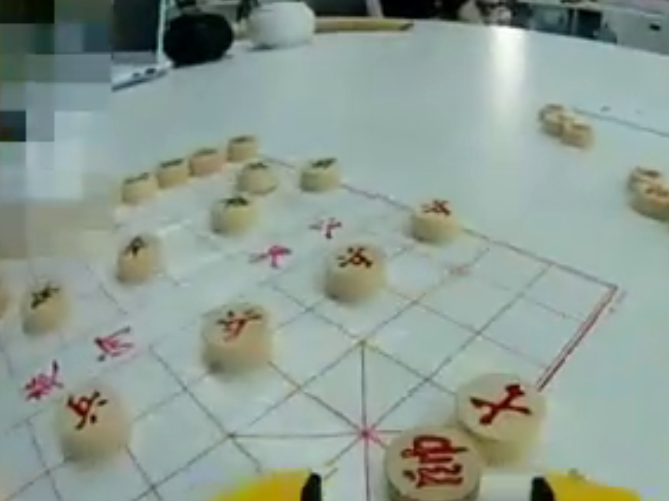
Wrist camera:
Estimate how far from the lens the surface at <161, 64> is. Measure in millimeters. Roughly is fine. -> about 765 mm
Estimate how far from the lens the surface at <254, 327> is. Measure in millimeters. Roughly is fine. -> about 181 mm
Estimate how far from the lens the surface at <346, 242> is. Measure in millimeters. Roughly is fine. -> about 250 mm
